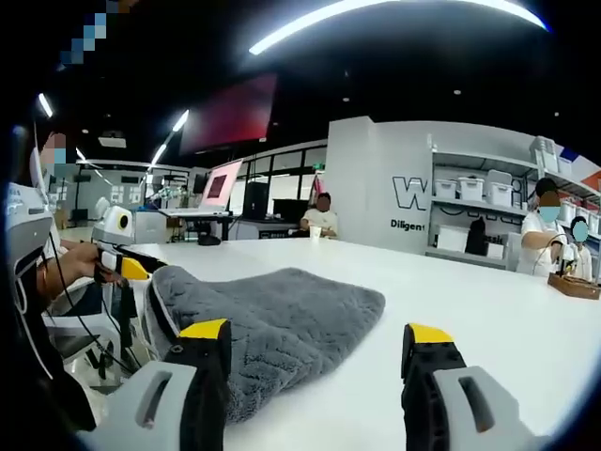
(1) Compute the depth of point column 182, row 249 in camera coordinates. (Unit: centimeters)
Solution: around 65.8 cm
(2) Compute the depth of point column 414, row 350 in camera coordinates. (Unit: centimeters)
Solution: around 6.9 cm
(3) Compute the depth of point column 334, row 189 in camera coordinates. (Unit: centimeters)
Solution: around 295.6 cm
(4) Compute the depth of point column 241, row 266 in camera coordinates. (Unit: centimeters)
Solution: around 51.0 cm
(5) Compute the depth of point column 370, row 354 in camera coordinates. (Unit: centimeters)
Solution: around 17.7 cm
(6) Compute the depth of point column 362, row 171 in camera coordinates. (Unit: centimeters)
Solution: around 265.3 cm
